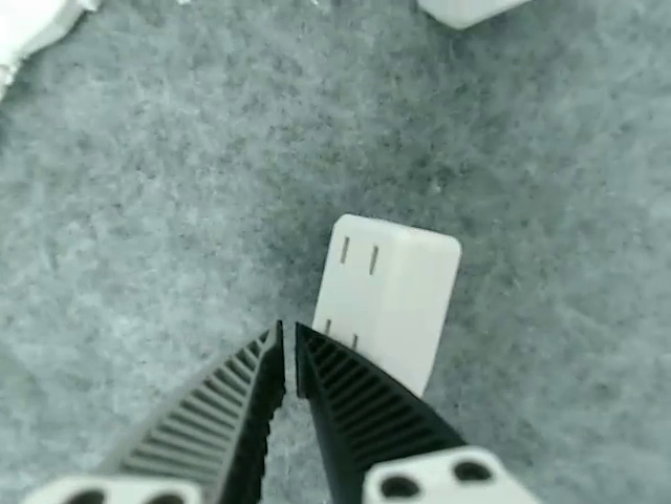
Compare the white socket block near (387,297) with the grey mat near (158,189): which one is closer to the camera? The white socket block
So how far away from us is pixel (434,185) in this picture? 13.4 centimeters
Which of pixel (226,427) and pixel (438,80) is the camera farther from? Pixel (438,80)
